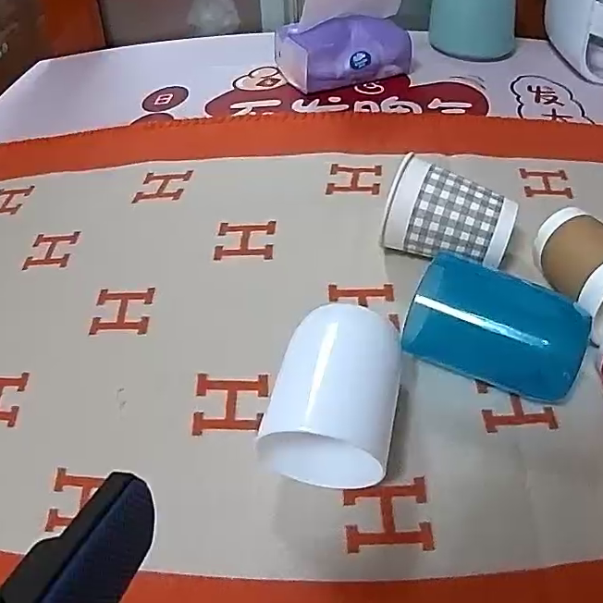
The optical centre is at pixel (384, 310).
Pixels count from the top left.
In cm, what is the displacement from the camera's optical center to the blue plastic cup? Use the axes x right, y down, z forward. 5.5, 0.3, 31.5
